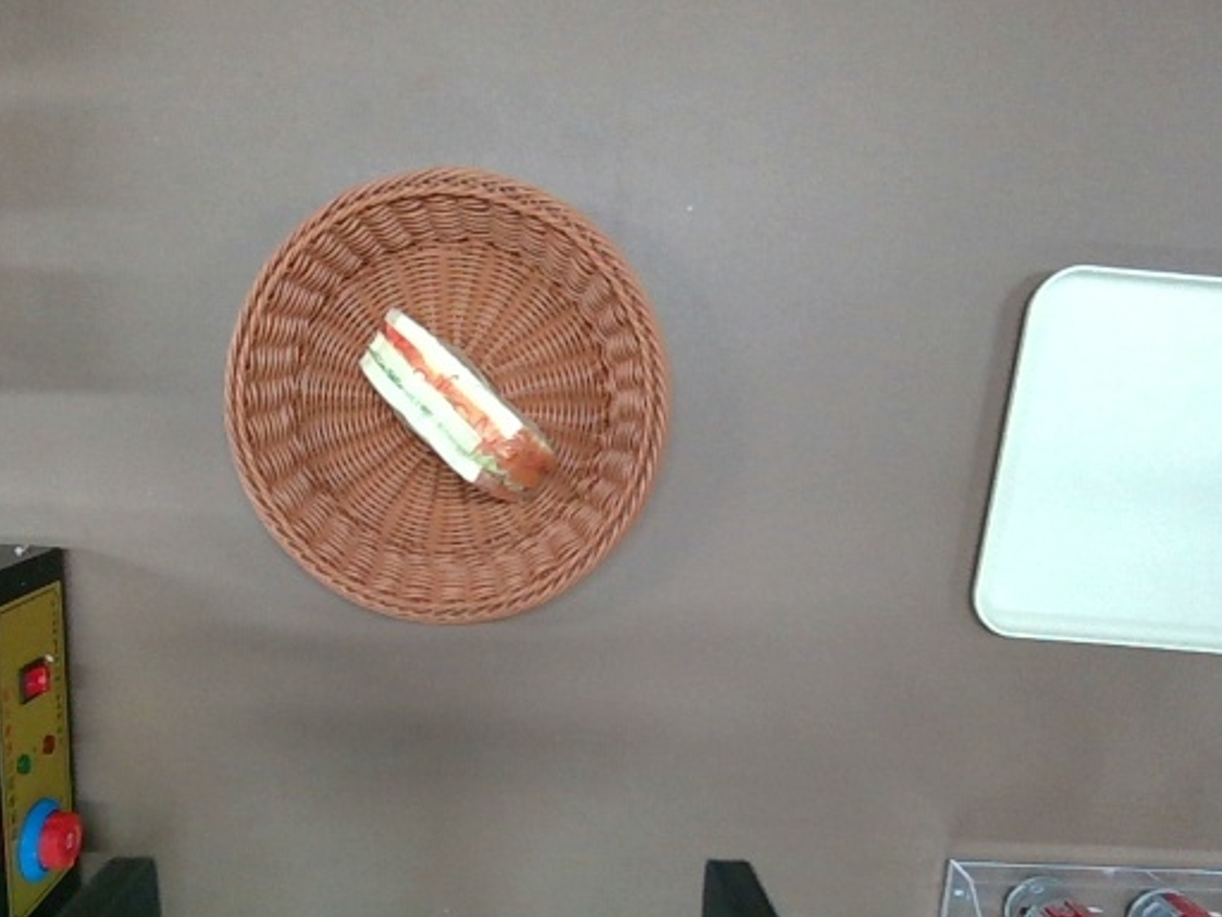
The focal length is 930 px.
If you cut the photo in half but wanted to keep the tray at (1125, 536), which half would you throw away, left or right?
Left.

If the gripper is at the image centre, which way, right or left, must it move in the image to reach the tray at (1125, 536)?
Right.

